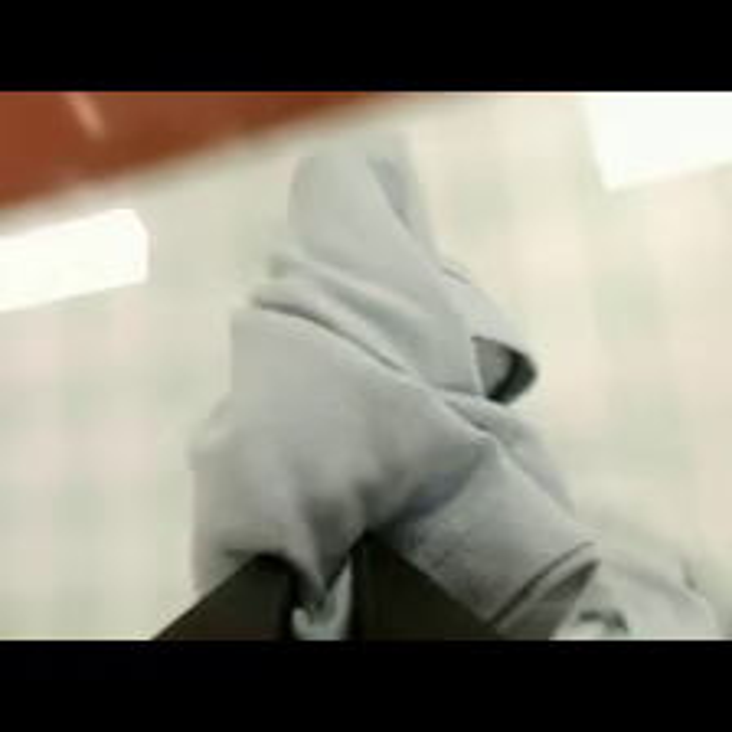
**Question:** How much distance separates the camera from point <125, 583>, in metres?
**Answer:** Roughly 0.522 metres.

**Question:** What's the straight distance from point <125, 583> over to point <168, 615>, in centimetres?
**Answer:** Roughly 4.1 centimetres.

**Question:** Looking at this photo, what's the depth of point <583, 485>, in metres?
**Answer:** Roughly 0.438 metres.

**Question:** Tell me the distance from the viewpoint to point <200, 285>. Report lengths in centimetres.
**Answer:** Roughly 54.3 centimetres.

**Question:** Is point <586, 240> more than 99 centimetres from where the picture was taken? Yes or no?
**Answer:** No.

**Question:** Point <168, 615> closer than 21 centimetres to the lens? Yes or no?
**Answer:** No.

